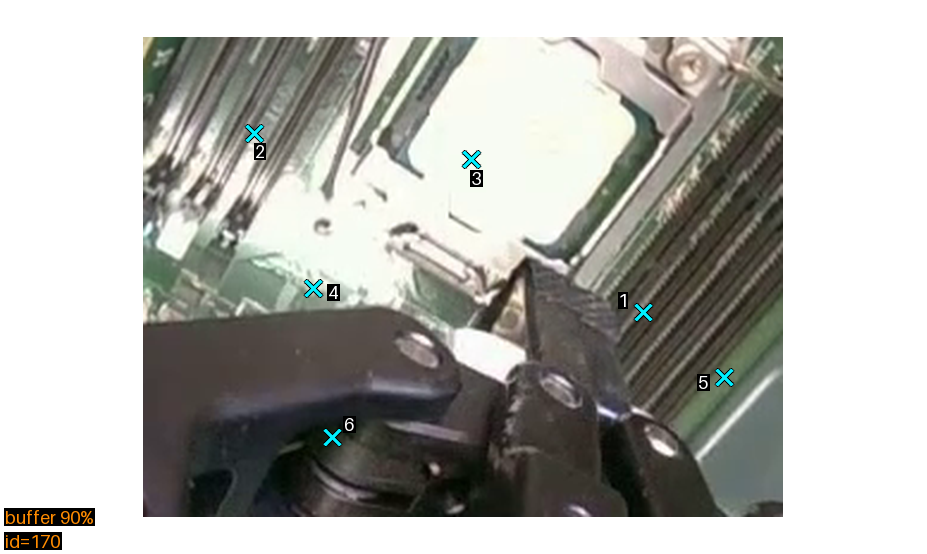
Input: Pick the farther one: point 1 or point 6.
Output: point 1
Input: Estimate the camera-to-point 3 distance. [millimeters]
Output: 232
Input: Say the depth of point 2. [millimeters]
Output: 236
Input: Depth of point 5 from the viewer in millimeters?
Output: 262
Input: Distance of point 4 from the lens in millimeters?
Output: 254
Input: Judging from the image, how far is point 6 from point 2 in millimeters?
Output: 141
